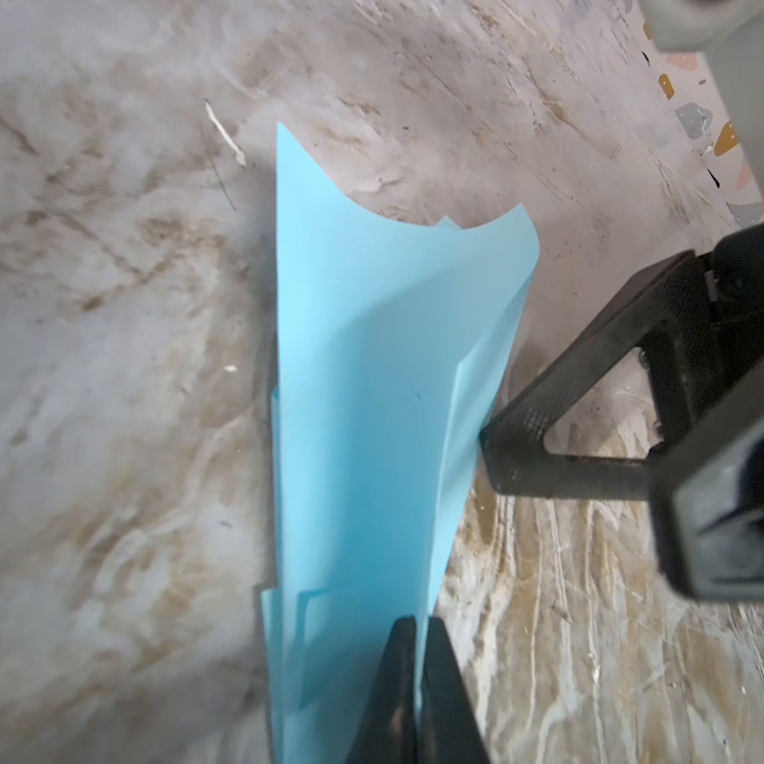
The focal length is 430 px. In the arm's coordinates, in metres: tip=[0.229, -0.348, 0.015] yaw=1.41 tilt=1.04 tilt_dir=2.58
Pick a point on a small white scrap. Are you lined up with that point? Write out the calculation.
Small white scrap: pixel (237, 149)
Going straight down, the gripper lands at: (402, 649)
Error right in the picture ≈ -0.057 m
Error up in the picture ≈ 0.115 m
Picture right, in the arm's axes = (cos(yaw), sin(yaw)) = (cos(1.41), sin(1.41)) = (0.160, 0.987)
Picture up, in the arm's axes = (-sin(yaw), cos(yaw)) = (-0.987, 0.160)
Move = error right * picture right + error up * picture up = -0.057 * (0.160, 0.987) + 0.115 * (-0.987, 0.160) = (-0.123, -0.038) m
Goal = tip + move = (0.229, -0.348) + (-0.123, -0.038) = (0.106, -0.386) m
Distance to move = sqrt((-0.123)^2 + (-0.038)^2) = 0.129 m
Lined up (within 0.02 m)? 0.129 >= 0.02, so no
